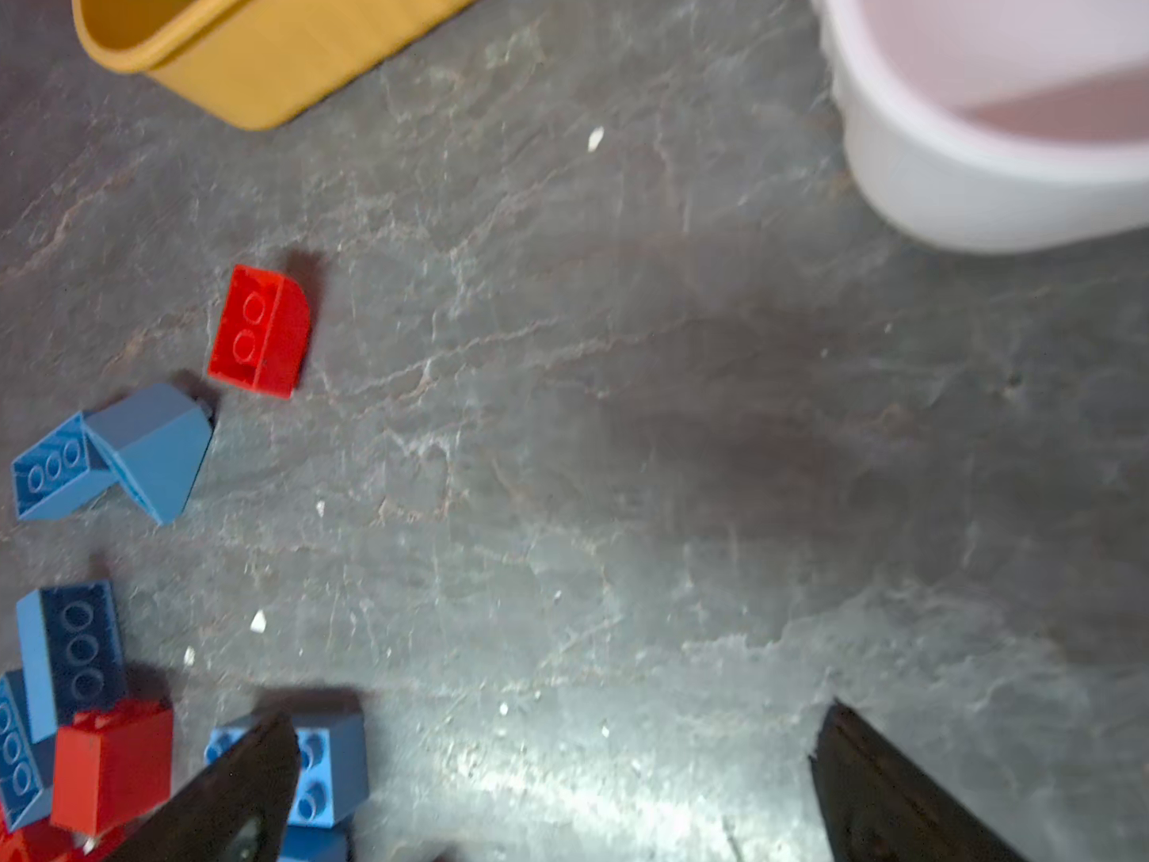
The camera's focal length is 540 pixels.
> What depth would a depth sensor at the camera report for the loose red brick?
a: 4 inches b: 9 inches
b
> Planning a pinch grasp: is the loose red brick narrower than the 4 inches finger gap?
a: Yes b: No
a
